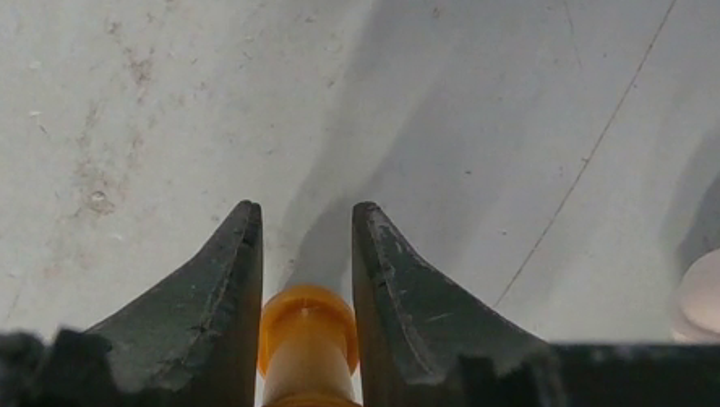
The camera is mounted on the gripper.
**Camera distance of the point at (x=493, y=161) (meters)? Reply in plain English.**
The camera is 0.190 metres from the point at (x=493, y=161).

**Checking: how far is the point at (x=210, y=381) from my camera right now (meters)? Reply in plain English.**
0.082 metres.

**How far is the point at (x=501, y=260) from where the picture was taken (meters)? Reply in plain English.**
Depth: 0.196 metres.

